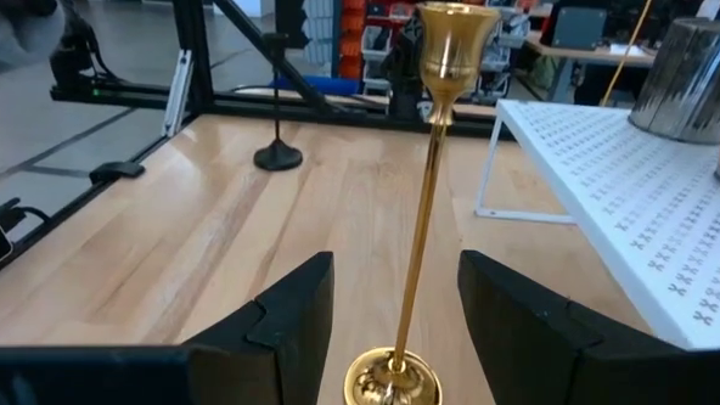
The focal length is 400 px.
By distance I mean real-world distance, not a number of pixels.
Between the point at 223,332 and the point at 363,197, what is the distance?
42.8cm

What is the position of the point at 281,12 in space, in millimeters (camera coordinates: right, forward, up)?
(-790, 3903, 1906)

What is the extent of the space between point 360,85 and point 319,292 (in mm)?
2428

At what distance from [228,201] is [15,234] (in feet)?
0.645

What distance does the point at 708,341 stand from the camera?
15.0cm

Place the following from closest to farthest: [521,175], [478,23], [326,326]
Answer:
[326,326] → [478,23] → [521,175]

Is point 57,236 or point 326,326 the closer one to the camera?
point 326,326

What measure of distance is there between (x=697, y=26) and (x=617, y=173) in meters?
0.146

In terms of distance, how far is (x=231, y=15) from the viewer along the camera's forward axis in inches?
23.94

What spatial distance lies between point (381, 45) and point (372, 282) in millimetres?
2244

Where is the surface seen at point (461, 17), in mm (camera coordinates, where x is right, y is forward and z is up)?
(35, 136, 65)

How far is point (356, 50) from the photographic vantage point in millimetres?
2553

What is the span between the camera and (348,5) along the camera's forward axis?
2436 millimetres

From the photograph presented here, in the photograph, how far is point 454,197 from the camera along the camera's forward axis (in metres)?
0.502

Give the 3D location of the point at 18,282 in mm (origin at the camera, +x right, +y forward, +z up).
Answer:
(-293, 332, -69)

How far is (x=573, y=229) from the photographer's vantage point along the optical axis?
45.7 cm

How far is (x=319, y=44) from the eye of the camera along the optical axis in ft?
8.637

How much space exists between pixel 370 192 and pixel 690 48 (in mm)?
331

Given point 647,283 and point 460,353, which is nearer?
point 647,283

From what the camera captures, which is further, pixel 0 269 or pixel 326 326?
pixel 0 269

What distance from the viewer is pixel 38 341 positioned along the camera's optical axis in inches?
11.25

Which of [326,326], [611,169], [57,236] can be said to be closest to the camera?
[326,326]

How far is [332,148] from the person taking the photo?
60.3cm
